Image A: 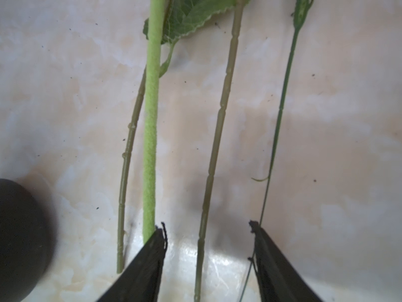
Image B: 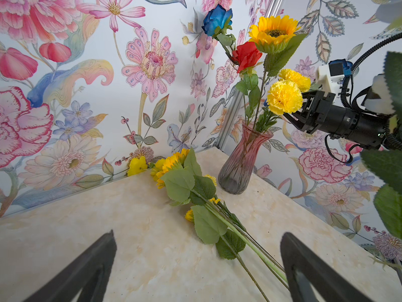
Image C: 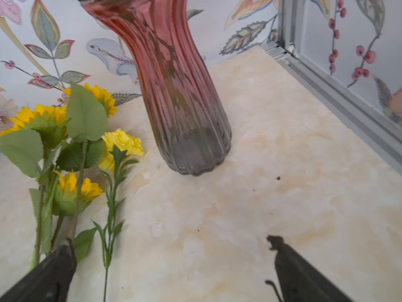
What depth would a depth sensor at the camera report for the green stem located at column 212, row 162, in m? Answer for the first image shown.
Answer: Close to 0.118 meters.
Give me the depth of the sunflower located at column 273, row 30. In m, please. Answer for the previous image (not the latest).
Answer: The sunflower located at column 273, row 30 sits about 0.320 meters away.
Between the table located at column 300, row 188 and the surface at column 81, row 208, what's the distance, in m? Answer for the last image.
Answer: approx 0.293 meters
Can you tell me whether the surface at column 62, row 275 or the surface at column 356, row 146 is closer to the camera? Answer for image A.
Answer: The nearer one is the surface at column 356, row 146.
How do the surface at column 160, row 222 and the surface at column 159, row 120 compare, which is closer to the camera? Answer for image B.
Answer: Closer: the surface at column 160, row 222
